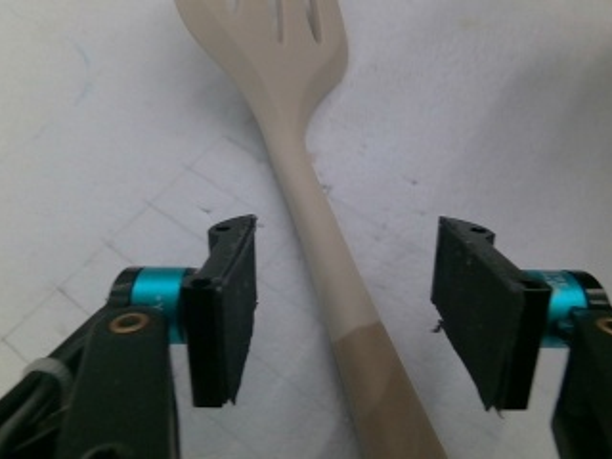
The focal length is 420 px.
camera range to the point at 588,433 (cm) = 6.1
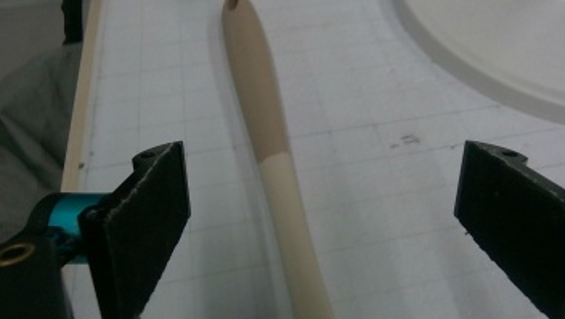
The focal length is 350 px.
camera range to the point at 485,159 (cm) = 8.8
